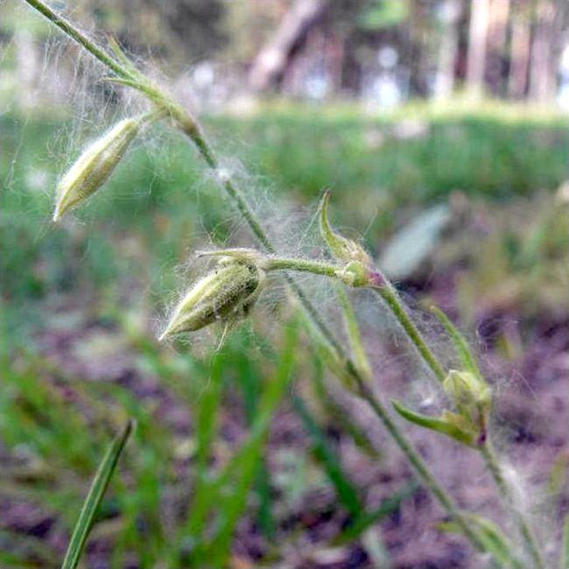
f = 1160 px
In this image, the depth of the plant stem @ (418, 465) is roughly 0.13 m.
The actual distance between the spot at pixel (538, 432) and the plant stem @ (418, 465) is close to 0.07 m.
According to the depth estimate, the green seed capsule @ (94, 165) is 0.12 m from the camera.
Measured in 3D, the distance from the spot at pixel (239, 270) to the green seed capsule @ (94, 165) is 0.02 m.
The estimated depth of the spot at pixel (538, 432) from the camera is 0.19 m.
